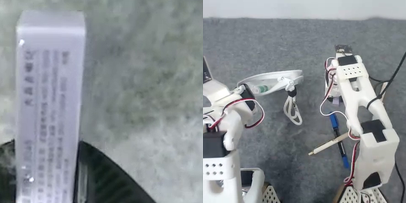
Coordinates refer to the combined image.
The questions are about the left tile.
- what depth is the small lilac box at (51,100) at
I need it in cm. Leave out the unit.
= 11
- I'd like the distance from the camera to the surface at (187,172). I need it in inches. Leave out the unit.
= 6
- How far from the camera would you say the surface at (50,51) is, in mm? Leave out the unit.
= 98
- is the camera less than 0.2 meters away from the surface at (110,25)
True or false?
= True.
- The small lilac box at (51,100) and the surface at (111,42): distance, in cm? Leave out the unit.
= 4
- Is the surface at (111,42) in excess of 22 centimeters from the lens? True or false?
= False.
